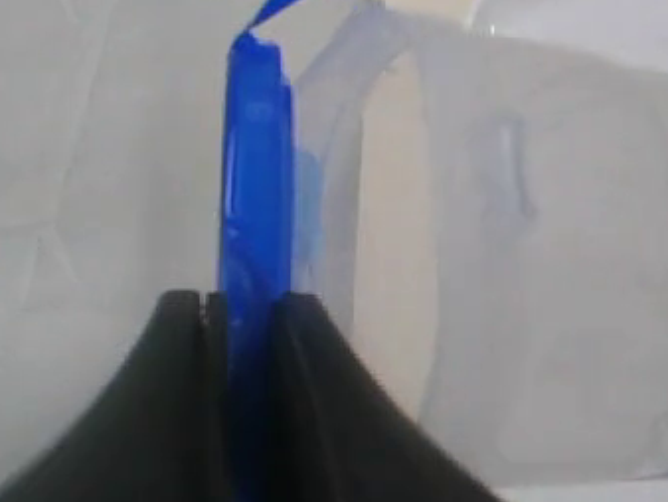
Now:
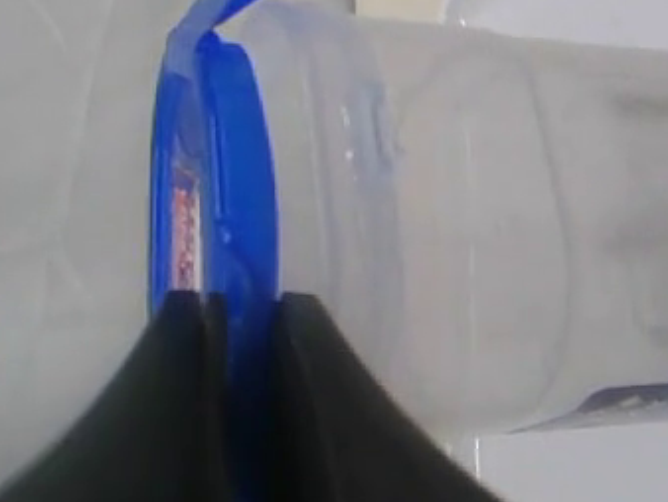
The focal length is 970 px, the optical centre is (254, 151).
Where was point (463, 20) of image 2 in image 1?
[493, 26]
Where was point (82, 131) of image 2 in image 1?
[83, 109]
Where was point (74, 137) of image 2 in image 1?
[75, 114]
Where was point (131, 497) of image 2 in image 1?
on the gripper
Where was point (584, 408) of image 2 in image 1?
out of view
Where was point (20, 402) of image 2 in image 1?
[2, 383]
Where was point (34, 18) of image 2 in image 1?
out of view
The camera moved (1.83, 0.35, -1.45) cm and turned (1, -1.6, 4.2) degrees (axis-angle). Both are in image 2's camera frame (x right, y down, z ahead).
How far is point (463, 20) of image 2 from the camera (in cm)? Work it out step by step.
In image 1: (493, 26)
Lens distortion: small
Without the rotation = (493, 26) rotated by (-1, 1.6, -4.2) degrees = (512, 24)
Shift in x = 512 − 463 = 49 px
Pixels from centre = 512 − 254 = 258 px
Depth = (focal length × move right − pixels from centre × move ahead) / shift = (970 × 1.83 − 258 × (-1.45)) / 49 = (1775.1 − (-374.1)) / 49 = 2149.2 / 49 = 43.9 cm
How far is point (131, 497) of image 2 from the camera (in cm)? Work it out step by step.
In image 1: it moves with the camera, so can't triangulate
Depth ≈ 7.0 cm
